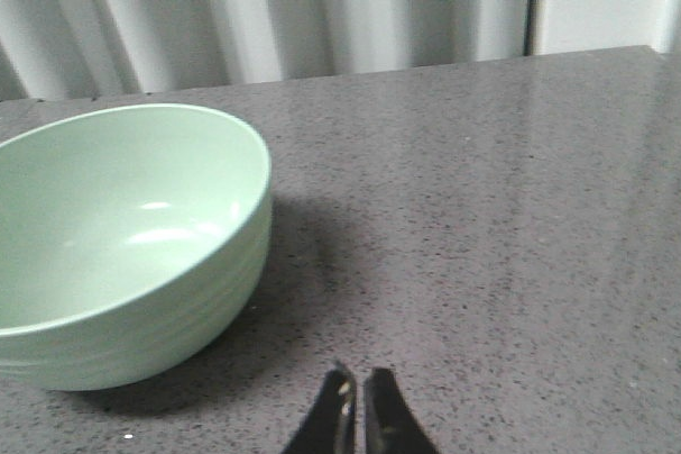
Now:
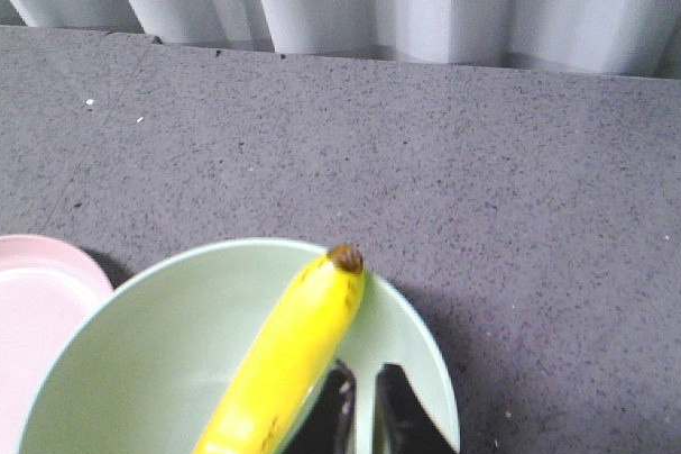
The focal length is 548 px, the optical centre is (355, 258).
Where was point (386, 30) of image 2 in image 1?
[231, 59]
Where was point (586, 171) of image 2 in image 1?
[389, 108]
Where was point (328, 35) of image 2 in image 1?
[185, 72]
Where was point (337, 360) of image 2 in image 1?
hidden
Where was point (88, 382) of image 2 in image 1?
out of view
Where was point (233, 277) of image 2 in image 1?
[91, 150]
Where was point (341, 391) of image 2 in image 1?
on the gripper
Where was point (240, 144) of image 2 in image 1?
hidden
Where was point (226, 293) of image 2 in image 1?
[87, 170]
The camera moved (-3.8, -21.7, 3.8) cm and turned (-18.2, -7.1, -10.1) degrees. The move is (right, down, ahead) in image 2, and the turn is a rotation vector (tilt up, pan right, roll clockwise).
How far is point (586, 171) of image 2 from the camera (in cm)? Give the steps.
Same point in image 1: (389, 108)
Lens distortion: small
With the camera's turn undone = (389, 108) rotated by (18.2, 7.1, 10.1) degrees = (517, -93)
Disparity in y = -93 - 171 = -264 px
Pixels from centre = -93 - 258 = -351 px
Depth = (focal length * move down - pixels from centre * move ahead) / disparity = (548 * (-21.7) - (-351) * 3.8) / (-264) = (-11891.6 - (-1333.8)) / (-264) = -10557.8 / (-264) = 40.0 cm
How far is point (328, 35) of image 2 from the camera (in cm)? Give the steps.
Same point in image 1: (185, 72)
Lens distortion: small
With the camera's turn undone = (185, 72) rotated by (18.2, 7.1, 10.1) degrees = (290, -171)
Disparity in y = -171 - 35 = -206 px
Pixels from centre = -171 - 258 = -429 px
Depth = (focal length * move down - pixels from centre * move ahead) / disparity = (548 * (-21.7) - (-429) * 3.8) / (-206) = (-11891.6 - (-1630.2)) / (-206) = -10261.4 / (-206) = 49.8 cm
